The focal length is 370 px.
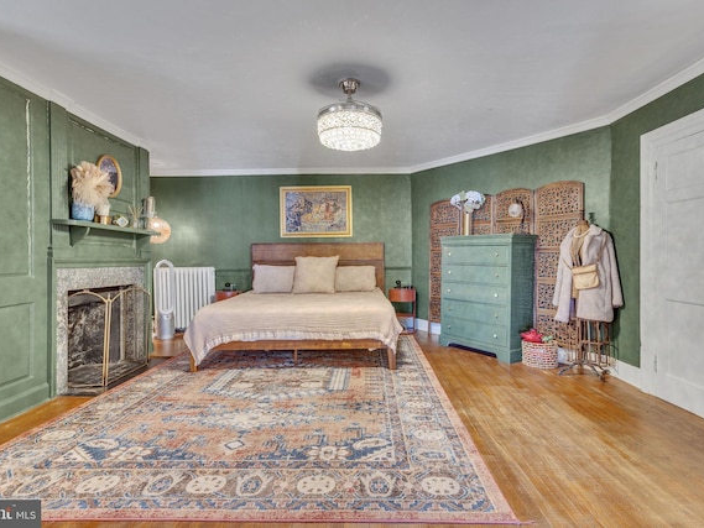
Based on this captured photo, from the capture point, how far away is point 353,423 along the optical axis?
251 centimetres

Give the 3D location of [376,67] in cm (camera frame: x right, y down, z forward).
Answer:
(18, -144, 271)

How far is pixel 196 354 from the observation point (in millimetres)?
3654

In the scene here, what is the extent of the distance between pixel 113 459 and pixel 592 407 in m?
3.27

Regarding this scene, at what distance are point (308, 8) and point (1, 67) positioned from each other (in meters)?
2.35

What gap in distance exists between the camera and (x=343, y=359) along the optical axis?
4.12m

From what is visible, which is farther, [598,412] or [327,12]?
[598,412]

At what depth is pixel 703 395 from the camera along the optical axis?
2.68 m

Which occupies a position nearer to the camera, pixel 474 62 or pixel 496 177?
pixel 474 62

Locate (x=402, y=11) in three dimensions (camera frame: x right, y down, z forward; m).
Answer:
(0.29, -1.42, 2.08)

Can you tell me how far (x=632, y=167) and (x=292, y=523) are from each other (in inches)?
153

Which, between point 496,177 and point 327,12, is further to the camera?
point 496,177

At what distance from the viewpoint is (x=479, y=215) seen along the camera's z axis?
197 inches

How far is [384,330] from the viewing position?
363 centimetres

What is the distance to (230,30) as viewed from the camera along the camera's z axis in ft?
7.37

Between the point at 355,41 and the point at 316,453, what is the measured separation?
2.54m

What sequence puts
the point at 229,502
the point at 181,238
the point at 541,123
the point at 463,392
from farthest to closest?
the point at 181,238, the point at 541,123, the point at 463,392, the point at 229,502

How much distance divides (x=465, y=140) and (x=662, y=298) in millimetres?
2564

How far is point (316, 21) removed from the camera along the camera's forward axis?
217 cm

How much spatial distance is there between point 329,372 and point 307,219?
289 centimetres

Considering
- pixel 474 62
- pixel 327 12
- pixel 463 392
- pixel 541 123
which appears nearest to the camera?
pixel 327 12

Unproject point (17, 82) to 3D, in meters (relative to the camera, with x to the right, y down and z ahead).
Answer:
(-2.53, -1.38, 2.79)

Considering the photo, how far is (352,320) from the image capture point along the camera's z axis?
366cm
